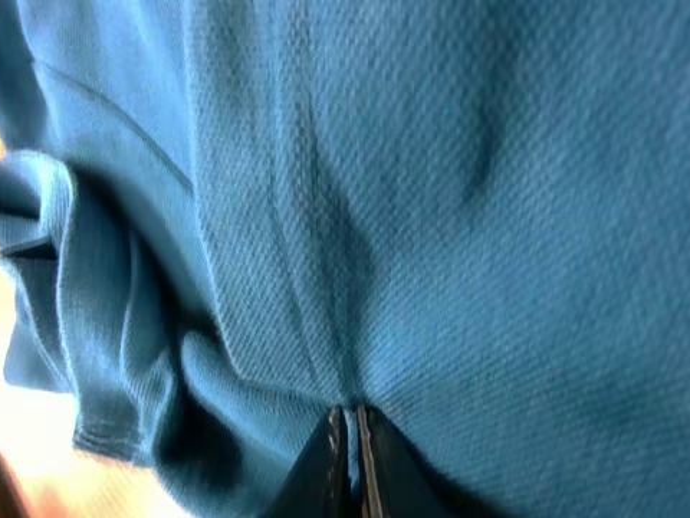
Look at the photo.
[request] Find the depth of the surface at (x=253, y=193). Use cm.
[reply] 10.2cm
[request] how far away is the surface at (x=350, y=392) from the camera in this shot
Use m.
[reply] 0.100m
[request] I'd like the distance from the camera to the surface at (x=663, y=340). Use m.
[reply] 0.067m
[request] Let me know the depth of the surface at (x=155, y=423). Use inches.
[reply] 5.1in
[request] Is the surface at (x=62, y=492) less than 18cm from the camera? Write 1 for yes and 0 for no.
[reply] 0
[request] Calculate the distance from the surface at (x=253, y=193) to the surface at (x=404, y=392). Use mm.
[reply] 53mm
